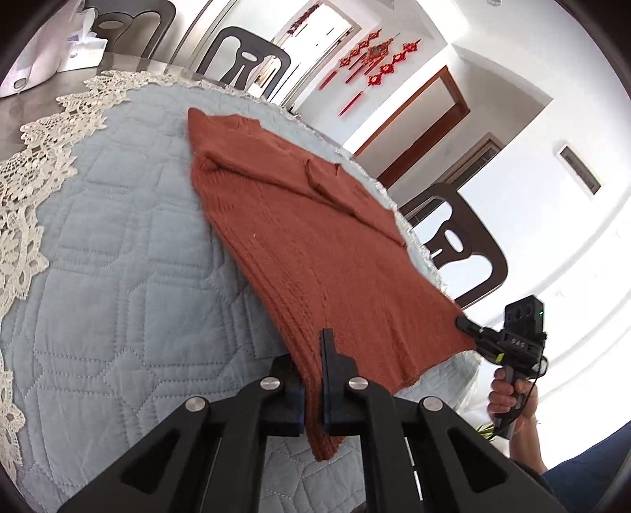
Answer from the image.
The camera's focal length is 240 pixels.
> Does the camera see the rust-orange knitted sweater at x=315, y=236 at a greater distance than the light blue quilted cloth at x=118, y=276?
Yep.
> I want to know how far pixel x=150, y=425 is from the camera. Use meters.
0.07
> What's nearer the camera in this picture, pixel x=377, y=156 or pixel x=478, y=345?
pixel x=478, y=345
